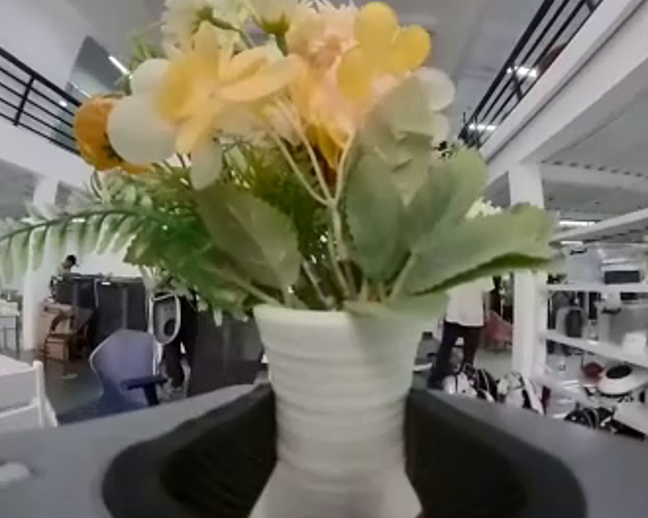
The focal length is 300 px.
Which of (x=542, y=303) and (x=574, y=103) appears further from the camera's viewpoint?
(x=542, y=303)

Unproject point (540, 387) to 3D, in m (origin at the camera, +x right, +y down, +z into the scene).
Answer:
(2.042, 1.249, 2.320)

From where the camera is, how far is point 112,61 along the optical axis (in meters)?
4.755

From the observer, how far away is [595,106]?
1440 mm

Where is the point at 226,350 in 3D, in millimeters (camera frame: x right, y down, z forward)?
(-504, 474, 1479)

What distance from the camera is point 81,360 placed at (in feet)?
9.625

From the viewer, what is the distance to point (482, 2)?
3.035m

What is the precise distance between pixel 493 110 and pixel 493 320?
3.998 metres

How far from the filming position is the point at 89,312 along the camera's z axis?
3.050m

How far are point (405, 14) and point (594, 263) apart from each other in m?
5.634

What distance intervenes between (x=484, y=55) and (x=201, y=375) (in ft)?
23.416

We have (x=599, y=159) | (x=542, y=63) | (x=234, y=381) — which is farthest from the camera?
(x=599, y=159)

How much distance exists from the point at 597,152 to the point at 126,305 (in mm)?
5709

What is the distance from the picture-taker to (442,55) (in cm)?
477.3

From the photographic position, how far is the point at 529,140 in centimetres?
227.2

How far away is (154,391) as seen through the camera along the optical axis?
1371mm

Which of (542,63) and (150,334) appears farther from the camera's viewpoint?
(542,63)
